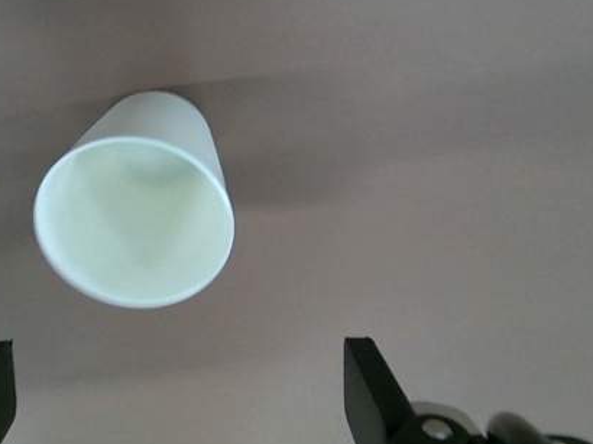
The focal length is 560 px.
Q: What advance is still needed to bring the fingertips level with the cup located at (146, 239)? I need it in cm. Roughly is fine. Format: JSON
A: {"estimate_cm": 9}
Q: How much should the hand move in the plane perpendicular to the gripper's axis to point right at the cup located at (146, 239)? I need it in cm. Roughly is fine. Format: JSON Count right and down as positive.
A: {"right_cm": -2, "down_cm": -1}
